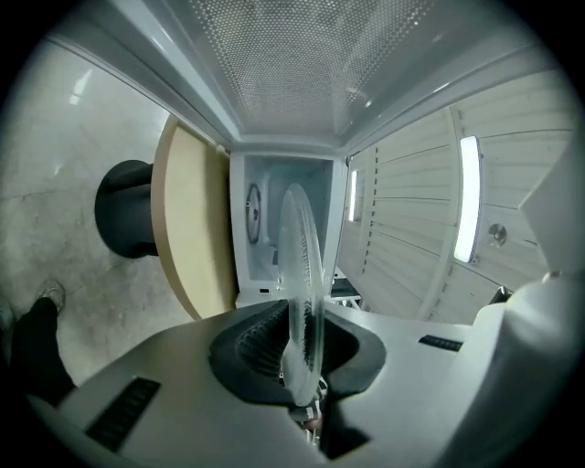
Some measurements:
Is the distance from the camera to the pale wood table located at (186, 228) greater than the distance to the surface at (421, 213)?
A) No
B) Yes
A)
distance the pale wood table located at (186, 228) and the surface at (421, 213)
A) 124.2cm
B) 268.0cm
B)
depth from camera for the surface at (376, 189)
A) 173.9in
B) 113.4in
B)
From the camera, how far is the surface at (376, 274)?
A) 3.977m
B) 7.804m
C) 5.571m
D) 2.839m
D)
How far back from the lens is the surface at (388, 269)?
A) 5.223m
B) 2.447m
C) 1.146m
B)
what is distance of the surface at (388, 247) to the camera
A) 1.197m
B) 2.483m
B)
